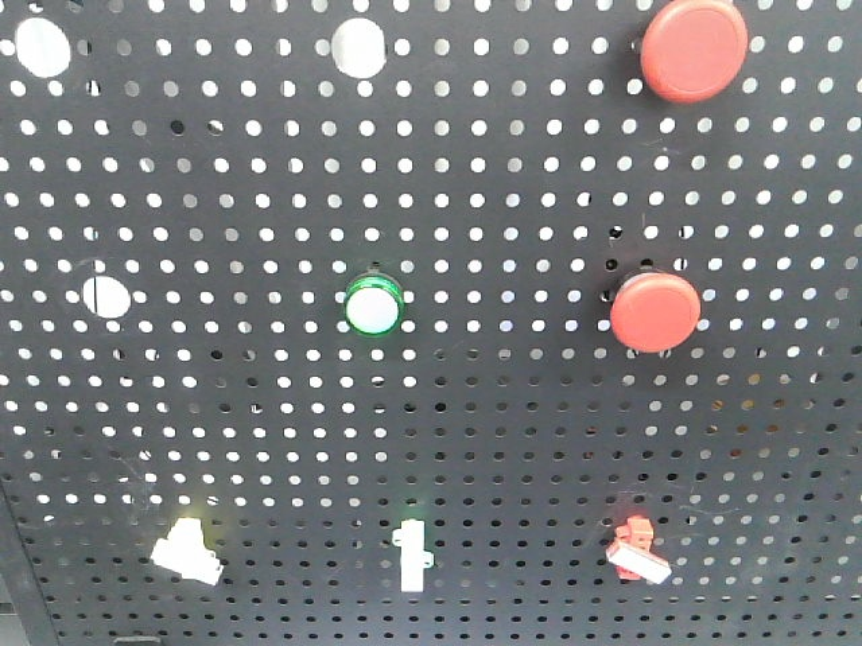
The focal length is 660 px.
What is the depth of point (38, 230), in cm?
30.0
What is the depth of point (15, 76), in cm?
27.1
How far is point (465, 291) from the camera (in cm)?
31.4
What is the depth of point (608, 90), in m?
0.275
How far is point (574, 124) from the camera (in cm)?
28.0
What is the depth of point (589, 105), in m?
0.277
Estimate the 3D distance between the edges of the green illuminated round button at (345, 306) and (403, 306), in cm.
2.6
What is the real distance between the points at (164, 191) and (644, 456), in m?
0.275
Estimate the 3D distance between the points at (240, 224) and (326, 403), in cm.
10.1
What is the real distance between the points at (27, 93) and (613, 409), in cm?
30.4
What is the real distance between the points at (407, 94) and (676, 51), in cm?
10.5
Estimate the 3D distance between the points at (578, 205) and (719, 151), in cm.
6.4
